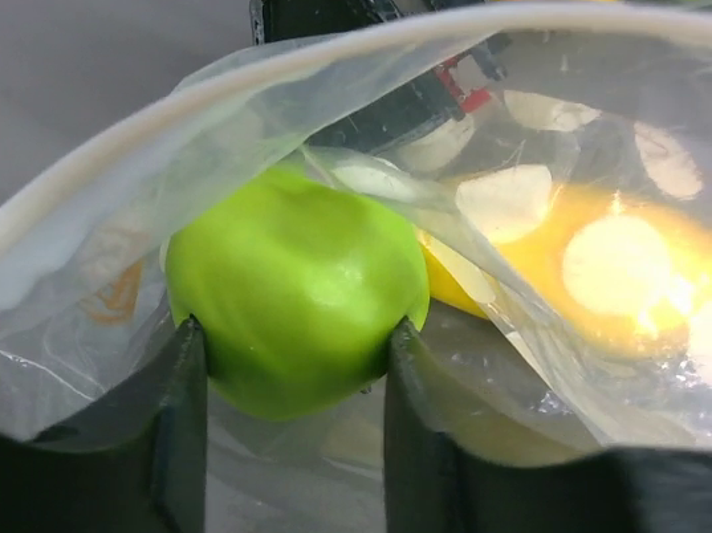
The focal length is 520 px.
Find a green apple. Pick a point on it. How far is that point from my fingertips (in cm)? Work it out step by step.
Where the fingertips would meet: at (297, 334), depth ≈ 14.9 cm
Green apple: at (297, 273), depth ≈ 12.1 cm
Ahead = object depth − fingertip depth = 12.1 − 14.9 = -2.8 cm
Right of the fingertips ≈ 0.0 cm
Down from the fingertips ≈ -1.8 cm
Total distance = √(ahead² + right² + down²) = √((-2.8)² + 0.0² + (-1.8)²) = 3.3 cm
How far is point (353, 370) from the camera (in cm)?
12.8
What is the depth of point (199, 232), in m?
0.131
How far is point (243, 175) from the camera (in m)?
0.138
